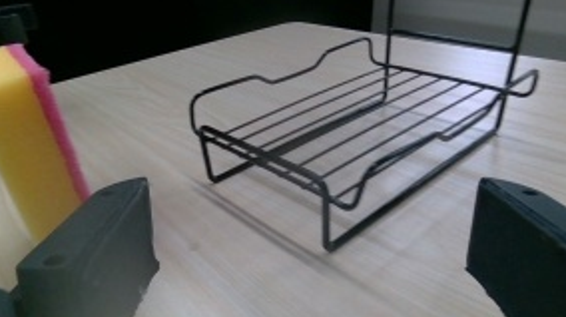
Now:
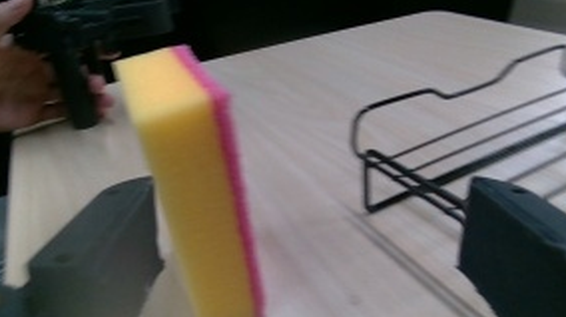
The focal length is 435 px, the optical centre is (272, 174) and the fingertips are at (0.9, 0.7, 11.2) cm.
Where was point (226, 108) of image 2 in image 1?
[44, 83]
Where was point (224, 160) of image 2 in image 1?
[50, 126]
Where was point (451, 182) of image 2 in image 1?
[282, 151]
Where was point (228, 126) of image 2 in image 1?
[49, 98]
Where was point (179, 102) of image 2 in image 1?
[0, 80]
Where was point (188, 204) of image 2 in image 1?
[22, 166]
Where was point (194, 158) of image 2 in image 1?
[21, 125]
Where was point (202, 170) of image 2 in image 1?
[30, 135]
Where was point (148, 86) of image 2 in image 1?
out of view
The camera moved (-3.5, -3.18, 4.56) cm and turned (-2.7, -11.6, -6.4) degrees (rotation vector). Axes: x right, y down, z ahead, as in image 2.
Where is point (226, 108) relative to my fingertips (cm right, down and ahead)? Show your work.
Match in image 1: (44, 83)
Lens distortion: small
With the camera's turn undone = (44, 83) rotated by (2.7, 11.6, 6.4) degrees = (156, 51)
Disparity in x = 156 - 226 = -70 px
Pixels from centre = 156 - 272 = -116 px
Depth = (focal length · move right - pixels from centre · move ahead) / disparity = (435 · (-3.5) - (-116) · 4.56) / (-70) = (-1522.5 - (-528.96)) / (-70) = -993.54 / (-70) = 14.2 cm
Right of the camera = (x - centre x) · depth / focal length = (226 - 272) · 14.2 / 435 = -1.5 cm
Down from the camera = (y - centre y) · depth / focal length = (108 - 174) · 14.2 / 435 = -2.2 cm
From the fingertips = (right, down, depth) - fingertips = (-1.5, -2.2, 14.2) - (0.9, 0.7, 11.2) = (-2.4, -2.9, 3.0) cm
Is that point where the fingertips would close? no
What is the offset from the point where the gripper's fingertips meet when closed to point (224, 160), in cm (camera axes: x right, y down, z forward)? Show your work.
Match in image 1: (50, 126)
Lens distortion: small
With the camera's turn undone = (50, 126) rotated by (2.7, 11.6, 6.4) degrees = (158, 91)
Disparity in y = 91 - 160 = -69 px
Pixels from centre = 91 - 174 = -83 px
Depth = (focal length · move down - pixels from centre · move ahead) / disparity = (435 · (-3.18) - (-83) · 4.56) / (-69) = (-1383.3 - (-378.48)) / (-69) = -1004.82 / (-69) = 14.6 cm
Right of the camera = (x - centre x) · depth / focal length = (224 - 272) · 14.6 / 435 = -1.6 cm
Down from the camera = (y - centre y) · depth / focal length = (160 - 174) · 14.6 / 435 = -0.5 cm
From the fingertips = (right, down, depth) - fingertips = (-1.6, -0.5, 14.6) - (0.9, 0.7, 11.2) = (-2.5, -1.2, 3.4) cm
Is that point where the fingertips would close? no
